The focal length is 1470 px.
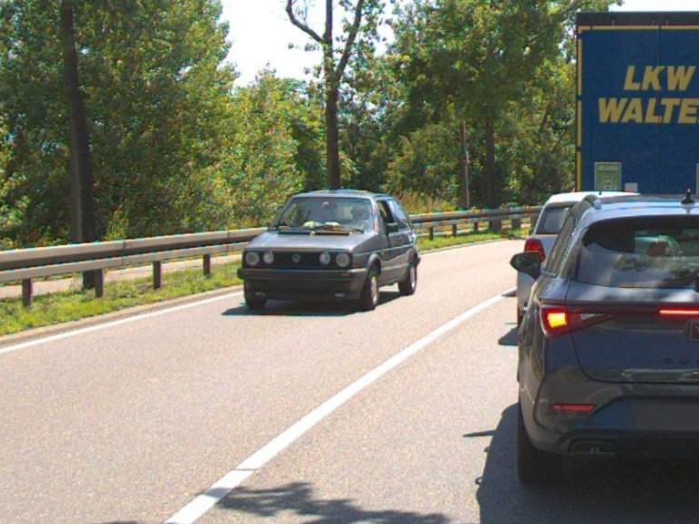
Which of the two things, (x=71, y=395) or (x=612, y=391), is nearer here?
(x=612, y=391)

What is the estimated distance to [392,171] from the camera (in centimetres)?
6048

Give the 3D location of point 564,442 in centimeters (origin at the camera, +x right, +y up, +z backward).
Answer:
(99, -79, -676)

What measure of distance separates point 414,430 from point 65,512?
2837mm

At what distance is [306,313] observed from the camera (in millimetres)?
18433

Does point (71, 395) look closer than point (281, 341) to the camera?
Yes

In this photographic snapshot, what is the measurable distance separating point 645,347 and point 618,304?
0.23 m

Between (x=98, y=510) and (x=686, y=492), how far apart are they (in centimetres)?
275

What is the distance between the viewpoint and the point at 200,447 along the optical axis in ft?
28.7

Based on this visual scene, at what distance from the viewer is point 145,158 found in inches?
1305

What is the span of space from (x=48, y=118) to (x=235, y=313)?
55.4 feet

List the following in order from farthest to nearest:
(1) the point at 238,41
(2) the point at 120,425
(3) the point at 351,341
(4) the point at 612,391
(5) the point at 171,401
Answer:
(1) the point at 238,41, (3) the point at 351,341, (5) the point at 171,401, (2) the point at 120,425, (4) the point at 612,391

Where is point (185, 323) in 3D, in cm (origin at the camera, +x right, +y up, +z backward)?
(-180, -64, -1682)

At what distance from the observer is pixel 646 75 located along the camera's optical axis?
21.8 metres

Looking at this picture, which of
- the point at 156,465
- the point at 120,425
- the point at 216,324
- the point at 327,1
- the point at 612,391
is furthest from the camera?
the point at 327,1

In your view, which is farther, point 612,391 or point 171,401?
point 171,401

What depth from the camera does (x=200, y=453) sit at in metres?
8.65

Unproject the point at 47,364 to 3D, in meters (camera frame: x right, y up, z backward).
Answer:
(-2.54, -0.82, -13.04)

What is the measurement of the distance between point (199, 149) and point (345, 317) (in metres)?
17.8

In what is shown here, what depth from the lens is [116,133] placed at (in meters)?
35.2

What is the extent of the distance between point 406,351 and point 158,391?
3.25 metres

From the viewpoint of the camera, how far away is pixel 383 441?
901cm

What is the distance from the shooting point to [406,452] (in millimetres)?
8618
